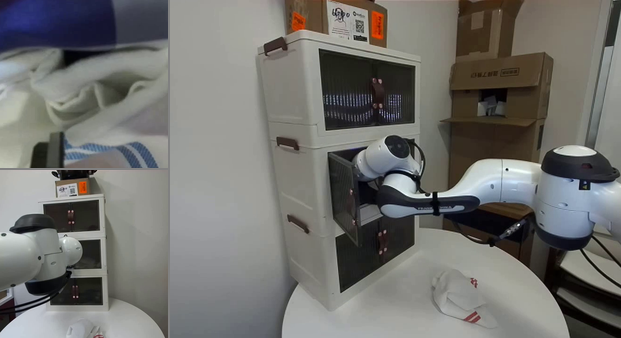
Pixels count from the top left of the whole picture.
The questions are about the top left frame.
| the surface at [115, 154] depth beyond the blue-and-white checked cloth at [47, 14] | 5 in |
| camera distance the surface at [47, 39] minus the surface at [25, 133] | -3 in |
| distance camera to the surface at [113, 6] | 4 in |
